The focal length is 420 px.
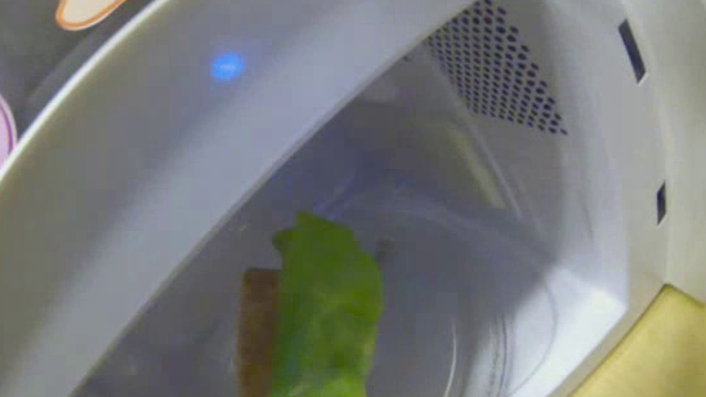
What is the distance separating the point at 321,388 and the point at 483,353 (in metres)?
0.133

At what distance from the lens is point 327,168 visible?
32.8cm

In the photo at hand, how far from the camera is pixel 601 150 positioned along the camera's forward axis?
11.7 centimetres

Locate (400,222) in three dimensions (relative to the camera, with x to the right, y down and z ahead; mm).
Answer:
(34, 19, 294)

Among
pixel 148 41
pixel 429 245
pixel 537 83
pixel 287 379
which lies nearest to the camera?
pixel 148 41

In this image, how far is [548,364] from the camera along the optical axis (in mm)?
175

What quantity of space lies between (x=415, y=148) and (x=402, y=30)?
0.190 metres

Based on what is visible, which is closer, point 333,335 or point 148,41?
point 148,41

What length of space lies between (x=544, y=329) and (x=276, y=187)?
0.718ft

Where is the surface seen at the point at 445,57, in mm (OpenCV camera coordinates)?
(36, -62, 147)

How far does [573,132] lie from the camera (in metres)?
0.122

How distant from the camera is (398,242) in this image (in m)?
0.281

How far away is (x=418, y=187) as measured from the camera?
303 mm

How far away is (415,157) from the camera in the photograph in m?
0.264

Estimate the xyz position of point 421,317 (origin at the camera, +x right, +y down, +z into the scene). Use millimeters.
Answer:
(41, 76, 227)

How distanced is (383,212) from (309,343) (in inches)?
8.48

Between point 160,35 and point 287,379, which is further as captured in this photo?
point 287,379

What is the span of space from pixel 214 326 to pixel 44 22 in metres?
0.414

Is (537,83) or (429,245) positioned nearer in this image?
(537,83)

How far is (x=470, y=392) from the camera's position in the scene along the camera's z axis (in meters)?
0.180

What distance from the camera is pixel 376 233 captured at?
0.969 ft

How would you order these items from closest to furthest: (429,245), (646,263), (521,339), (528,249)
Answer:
(646,263), (521,339), (528,249), (429,245)

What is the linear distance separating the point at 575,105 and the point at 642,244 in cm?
8.9
